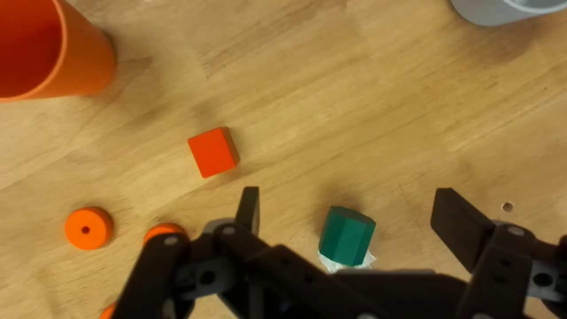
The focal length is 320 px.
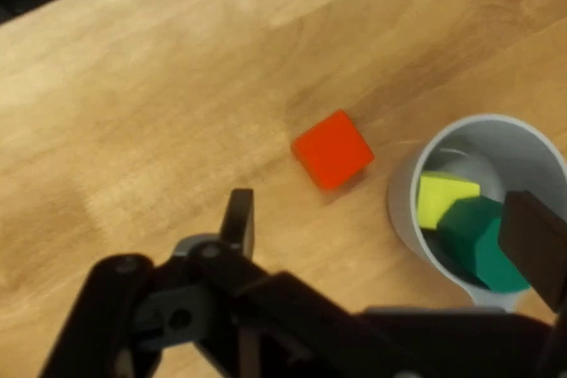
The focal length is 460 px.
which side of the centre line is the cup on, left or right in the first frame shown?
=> Left
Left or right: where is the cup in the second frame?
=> Right
